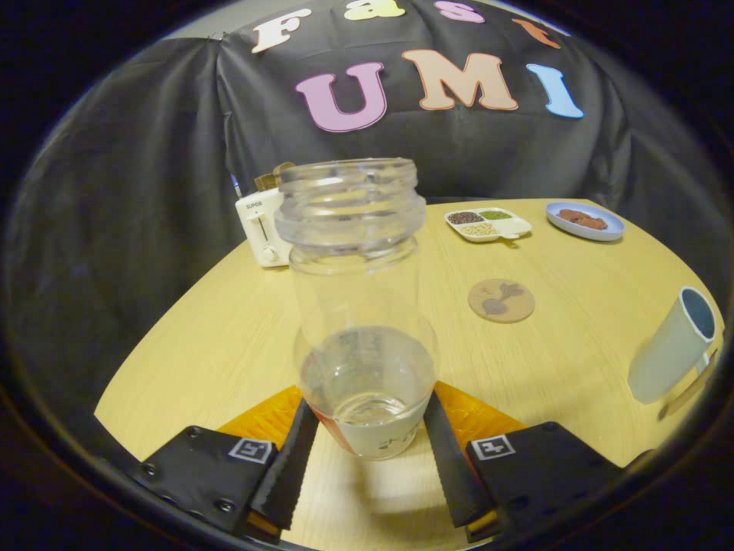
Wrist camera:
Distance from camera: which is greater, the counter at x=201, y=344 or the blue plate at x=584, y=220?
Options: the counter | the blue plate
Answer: the blue plate
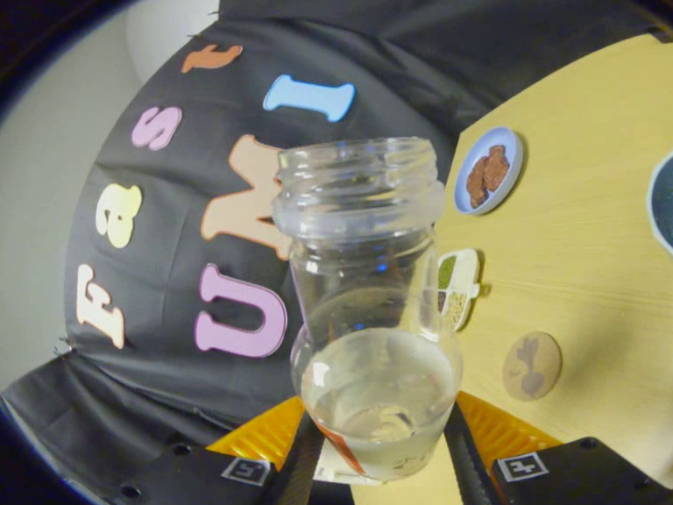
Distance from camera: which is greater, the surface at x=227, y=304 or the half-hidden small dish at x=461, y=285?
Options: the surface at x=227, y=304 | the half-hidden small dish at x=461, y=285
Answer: the surface at x=227, y=304
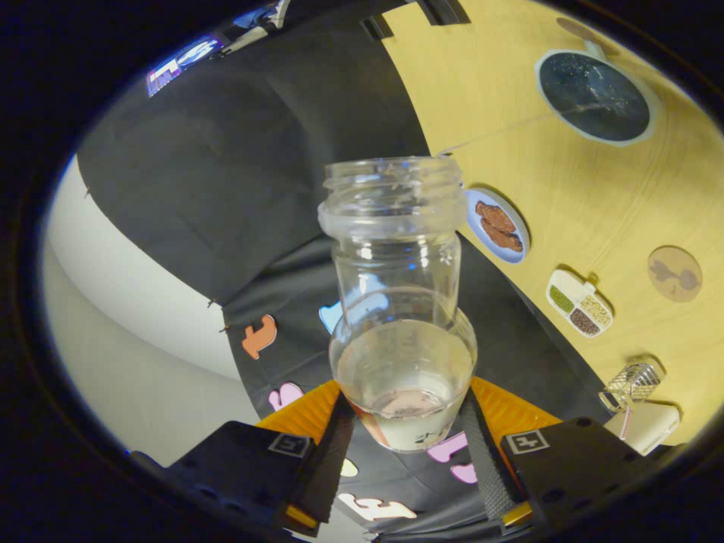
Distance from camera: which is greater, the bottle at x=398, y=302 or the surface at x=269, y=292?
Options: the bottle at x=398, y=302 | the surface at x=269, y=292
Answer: the surface at x=269, y=292
